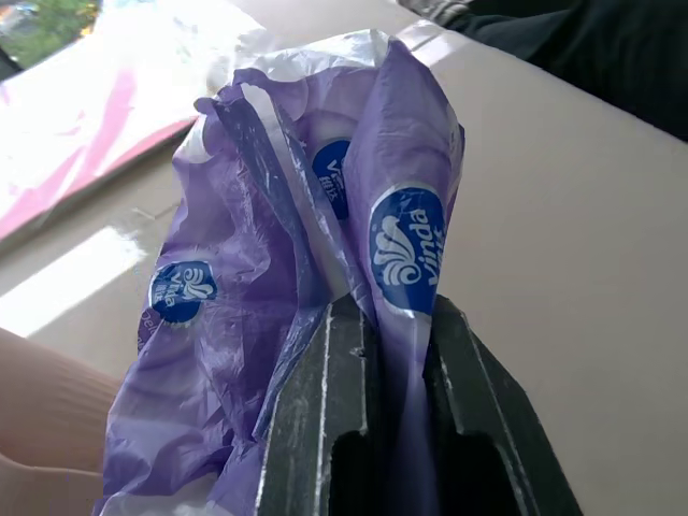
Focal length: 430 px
Work out whether the surface at x=186, y=432 or the surface at x=401, y=129 is the more distant one.
a: the surface at x=186, y=432 b: the surface at x=401, y=129
a
Which is farther from the spot the photo was taken from, the surface at x=389, y=137 or the surface at x=130, y=375?
a: the surface at x=389, y=137 b: the surface at x=130, y=375
b
What's the camera depth reading for the surface at x=399, y=180?
a: 0.053 m b: 0.079 m
b
For the log: distance between the purple plastic wrapper @ x=313, y=280 and the surface at x=401, y=129?
a: 0.037 m b: 0.054 m
a
